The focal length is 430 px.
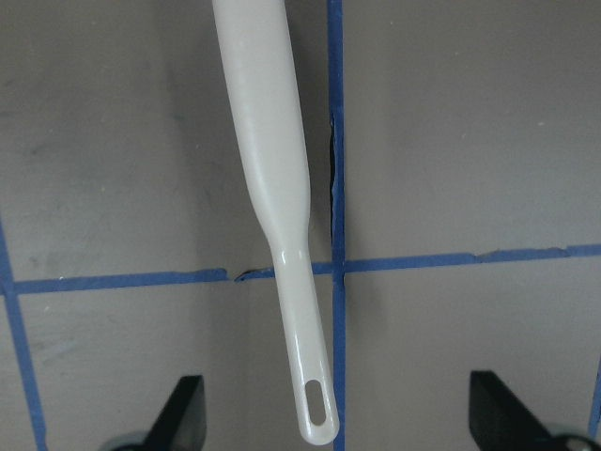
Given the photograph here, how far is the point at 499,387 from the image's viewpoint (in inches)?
5.15

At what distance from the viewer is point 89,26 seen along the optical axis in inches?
10.67

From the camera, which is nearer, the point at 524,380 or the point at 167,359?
the point at 167,359

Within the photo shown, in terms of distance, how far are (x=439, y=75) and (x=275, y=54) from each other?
12.7 cm

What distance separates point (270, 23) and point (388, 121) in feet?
0.367

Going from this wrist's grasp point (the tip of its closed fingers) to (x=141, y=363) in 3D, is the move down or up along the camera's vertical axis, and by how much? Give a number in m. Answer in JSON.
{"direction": "down", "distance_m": 0.048}

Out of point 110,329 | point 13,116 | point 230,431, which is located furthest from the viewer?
point 230,431

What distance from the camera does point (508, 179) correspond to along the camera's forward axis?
32.7 centimetres

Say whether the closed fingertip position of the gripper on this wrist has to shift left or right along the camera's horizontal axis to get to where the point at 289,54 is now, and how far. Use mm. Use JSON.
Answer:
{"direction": "left", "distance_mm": 20}

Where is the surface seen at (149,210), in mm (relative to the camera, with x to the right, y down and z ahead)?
(-110, -8, 305)

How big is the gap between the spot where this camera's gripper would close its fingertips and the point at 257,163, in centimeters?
13.8

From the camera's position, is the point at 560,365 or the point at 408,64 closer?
the point at 408,64

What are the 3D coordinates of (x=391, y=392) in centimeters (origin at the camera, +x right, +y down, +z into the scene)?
(7.1, 14.2, 36.4)

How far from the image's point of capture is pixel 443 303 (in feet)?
1.141

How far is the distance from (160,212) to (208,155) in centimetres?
5.4

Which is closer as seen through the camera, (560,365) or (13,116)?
(13,116)

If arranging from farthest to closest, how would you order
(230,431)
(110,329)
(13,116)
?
(230,431) > (110,329) > (13,116)

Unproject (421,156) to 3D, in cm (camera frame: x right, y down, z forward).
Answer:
(8.3, -4.8, 31.5)

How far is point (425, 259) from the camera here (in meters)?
0.336

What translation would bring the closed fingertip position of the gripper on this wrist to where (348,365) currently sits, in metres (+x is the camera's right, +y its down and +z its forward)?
(0.024, 0.056, 0.193)

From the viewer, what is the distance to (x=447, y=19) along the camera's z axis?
293mm

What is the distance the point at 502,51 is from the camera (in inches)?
11.89

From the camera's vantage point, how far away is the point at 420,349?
0.356 meters

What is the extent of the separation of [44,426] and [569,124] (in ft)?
1.519

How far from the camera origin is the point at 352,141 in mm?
307

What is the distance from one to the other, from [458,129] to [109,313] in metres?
0.288

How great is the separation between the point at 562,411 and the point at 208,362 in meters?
0.317
